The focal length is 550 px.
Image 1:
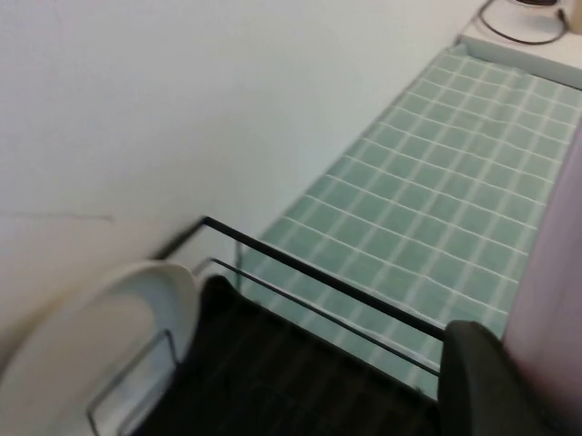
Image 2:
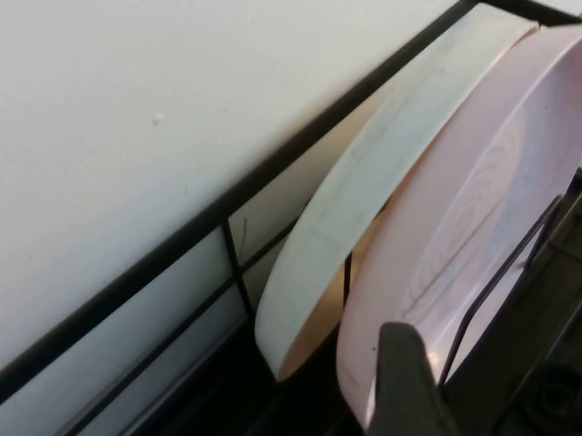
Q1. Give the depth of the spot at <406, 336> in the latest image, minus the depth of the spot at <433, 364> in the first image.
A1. -45.1 cm

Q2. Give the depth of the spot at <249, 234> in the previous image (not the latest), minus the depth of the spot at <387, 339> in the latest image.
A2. 53.6 cm

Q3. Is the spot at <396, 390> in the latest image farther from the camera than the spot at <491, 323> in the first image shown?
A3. nope

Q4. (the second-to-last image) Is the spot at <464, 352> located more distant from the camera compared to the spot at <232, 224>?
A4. nope

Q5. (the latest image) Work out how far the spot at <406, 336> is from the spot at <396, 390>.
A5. approx. 2.0 cm

